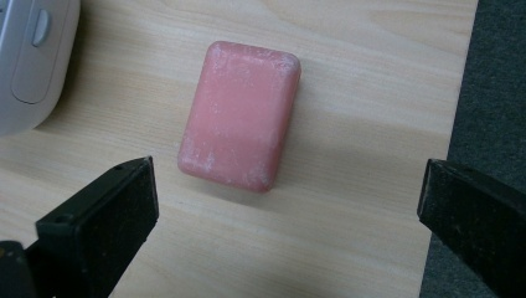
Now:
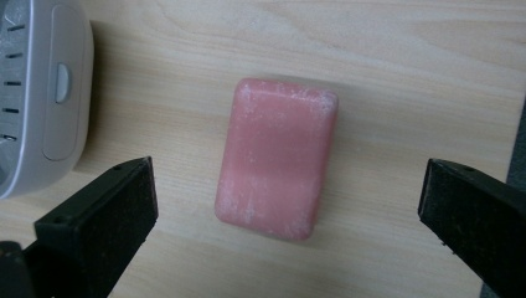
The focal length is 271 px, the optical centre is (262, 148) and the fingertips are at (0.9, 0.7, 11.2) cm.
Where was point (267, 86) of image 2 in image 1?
[236, 47]
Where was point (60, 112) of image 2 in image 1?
[35, 55]
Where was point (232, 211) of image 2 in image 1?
[194, 160]
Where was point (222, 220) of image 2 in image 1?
[184, 170]
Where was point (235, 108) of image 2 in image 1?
[205, 65]
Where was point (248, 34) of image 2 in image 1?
[226, 12]
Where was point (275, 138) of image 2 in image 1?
[239, 92]
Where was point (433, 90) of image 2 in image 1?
[386, 68]
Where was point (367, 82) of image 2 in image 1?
[329, 59]
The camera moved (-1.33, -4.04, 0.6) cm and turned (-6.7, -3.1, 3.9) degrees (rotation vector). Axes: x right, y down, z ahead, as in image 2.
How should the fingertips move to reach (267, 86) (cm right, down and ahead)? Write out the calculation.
Match in image 1: (236, 47)
Lens distortion: small
Corrected for the turn = (236, 47) rotated by (6.7, 3.1, -3.9) degrees = (242, 11)
Parallax in y = 11 - 86 = -75 px
Pixels from centre = 11 - 148 = -137 px
Depth = (focal length × move down - pixels from centre × move ahead) / parallax = (271 × (-4.04) - (-137) × 0.6) / (-75) = (-1094.84 - (-82.2)) / (-75) = -1012.64 / (-75) = 13.5 cm
Right of the camera = (x - centre x) × depth / focal length = (267 - 262) × 13.5 / 271 = 0.2 cm
Down from the camera = (y - centre y) × depth / focal length = (86 - 148) × 13.5 / 271 = -3.1 cm
From the fingertips = (right, down, depth) - fingertips = (0.2, -3.1, 13.5) - (0.9, 0.7, 11.2) = (-0.7, -3.8, 2.3) cm
Between the fingers? no
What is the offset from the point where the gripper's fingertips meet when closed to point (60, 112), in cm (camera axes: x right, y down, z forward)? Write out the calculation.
Match in image 1: (35, 55)
Lens distortion: small
Corrected for the turn = (35, 55) rotated by (6.7, 3.1, -3.9) degrees = (43, 39)
Parallax in y = 39 - 112 = -73 px
Pixels from centre = 39 - 148 = -109 px
Depth = (focal length × move down - pixels from centre × move ahead) / parallax = (271 × (-4.04) - (-109) × 0.6) / (-73) = (-1094.84 - (-65.4)) / (-73) = -1029.44 / (-73) = 14.1 cm
Right of the camera ≈ -10.7 cm
Down from the camera ≈ -1.9 cm
From the fingertips = (right, down, depth) - fingertips = (-10.7, -1.9, 14.1) - (0.9, 0.7, 11.2) = (-11.6, -2.6, 2.9) cm
Between the fingers? no
